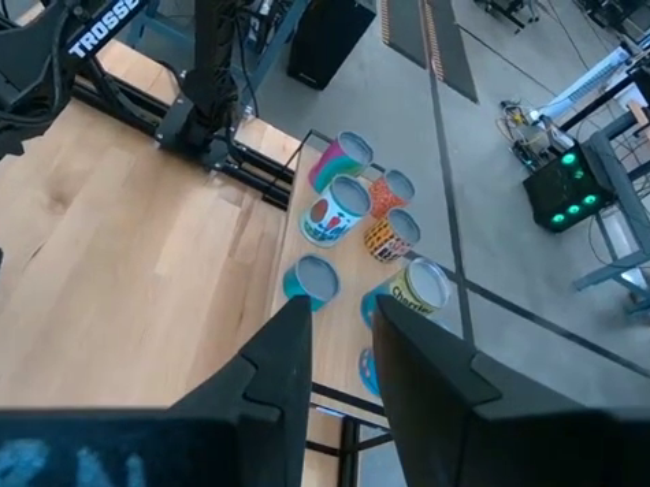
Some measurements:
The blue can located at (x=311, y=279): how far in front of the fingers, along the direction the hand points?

385 mm

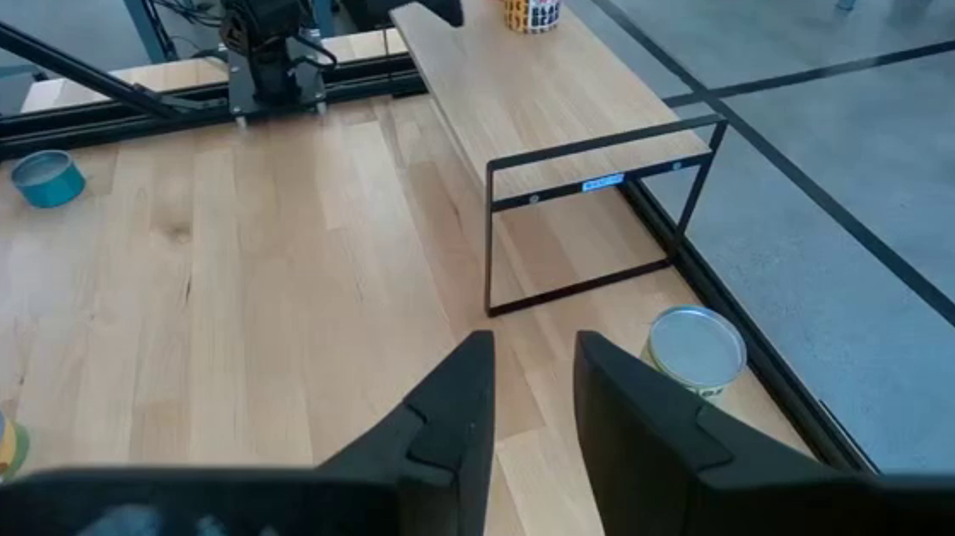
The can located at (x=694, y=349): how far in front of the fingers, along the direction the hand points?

253 mm

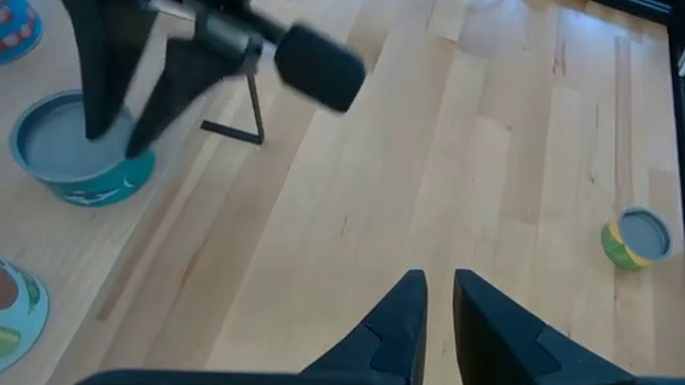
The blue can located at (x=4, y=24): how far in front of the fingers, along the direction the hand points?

208 mm

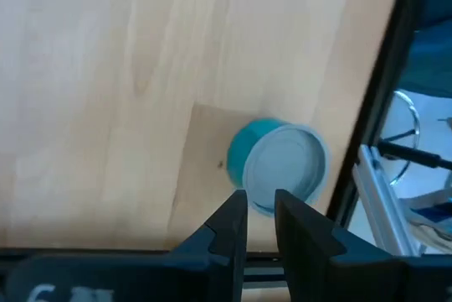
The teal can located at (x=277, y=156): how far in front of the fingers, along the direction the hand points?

67 mm

